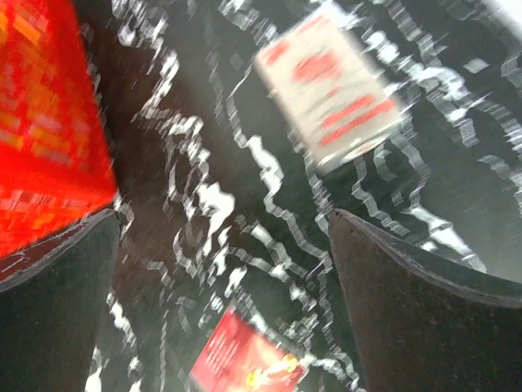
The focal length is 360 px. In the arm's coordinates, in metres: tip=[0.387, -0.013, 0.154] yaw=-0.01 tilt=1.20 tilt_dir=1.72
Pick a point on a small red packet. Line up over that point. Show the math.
Small red packet: pixel (237, 361)
Where the gripper would land: (298, 250)
Offset right in the picture ~ -0.050 m
Offset up in the picture ~ -0.080 m
Picture right, in the arm's axes = (cos(yaw), sin(yaw)) = (cos(-0.01), sin(-0.01)) = (1.000, -0.010)
Picture up, in the arm's axes = (-sin(yaw), cos(yaw)) = (0.010, 1.000)
Move = offset right * picture right + offset up * picture up = -0.050 * (1.000, -0.010) + (-0.080) * (0.010, 1.000) = (-0.051, -0.080) m
Goal = tip + move = (0.387, -0.013) + (-0.051, -0.080) = (0.336, -0.093) m
Distance to move = sqrt((-0.051)**2 + (-0.080)**2) = 0.095 m
Lined up to begin with (within 0.02 m)? 0.095 >= 0.02, so no
